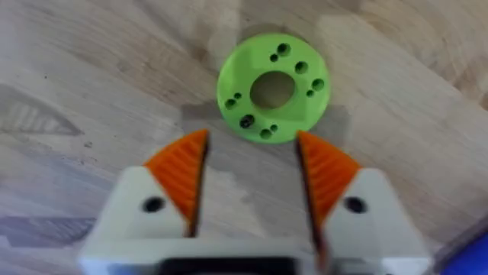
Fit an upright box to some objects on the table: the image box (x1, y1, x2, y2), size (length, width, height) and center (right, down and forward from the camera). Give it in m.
- green plastic ring: [217, 34, 330, 144]; [0.087, 0.086, 0.021]; [0.023, -0.039, 0.228] m

